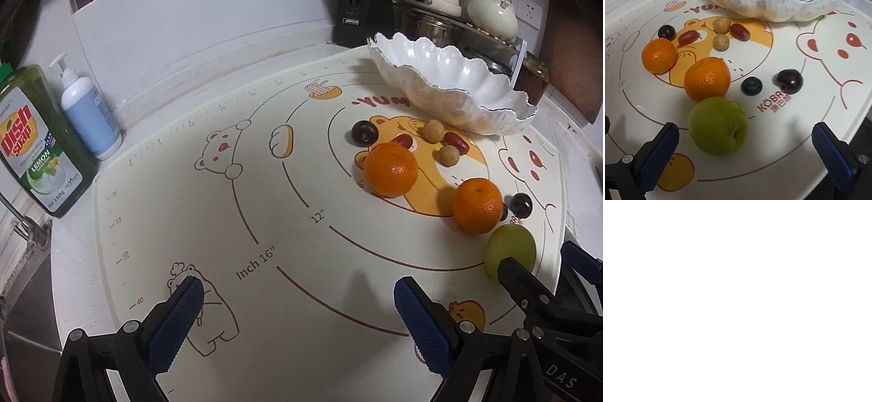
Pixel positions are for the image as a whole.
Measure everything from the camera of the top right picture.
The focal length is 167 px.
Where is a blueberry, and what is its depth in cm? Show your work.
Pixel: (751, 86)
Opposite edges: (744, 94), (758, 79)
Size in pixels = sqrt((758 - 744)^2 + (94 - 79)^2) = 21 px
Physical size ≈ 2.2 cm
Depth = focal length * physical size / size in pixels = 167 * 2.2 / 21 = 17.5 cm
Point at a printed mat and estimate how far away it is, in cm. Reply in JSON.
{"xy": [837, 119], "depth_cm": 15.5}
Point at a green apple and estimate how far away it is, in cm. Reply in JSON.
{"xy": [718, 126], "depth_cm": 11.1}
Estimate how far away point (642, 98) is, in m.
0.173
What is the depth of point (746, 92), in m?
0.174
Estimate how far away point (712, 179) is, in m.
0.122
